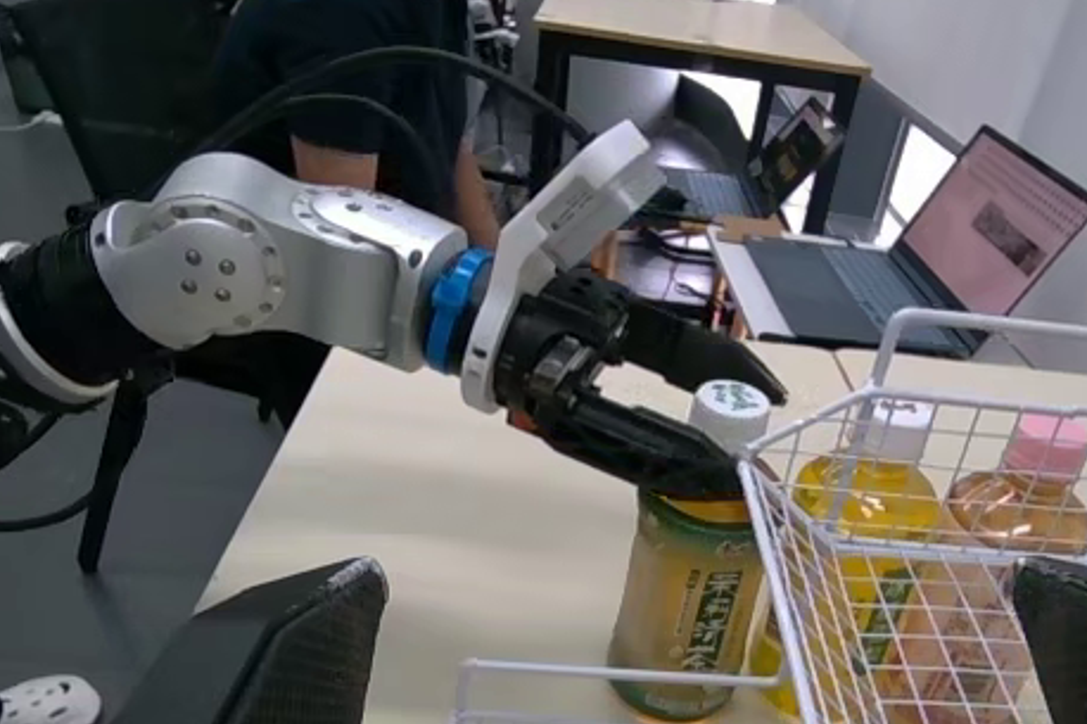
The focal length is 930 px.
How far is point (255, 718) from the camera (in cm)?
6.7
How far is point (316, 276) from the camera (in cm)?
33.8
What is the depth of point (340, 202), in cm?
34.6
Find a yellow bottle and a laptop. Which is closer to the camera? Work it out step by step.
Yellow bottle: pixel (1021, 506), depth ≈ 33.9 cm
Laptop: pixel (990, 193), depth ≈ 120.2 cm
Comparison: 33.9 < 120.2
Answer: yellow bottle
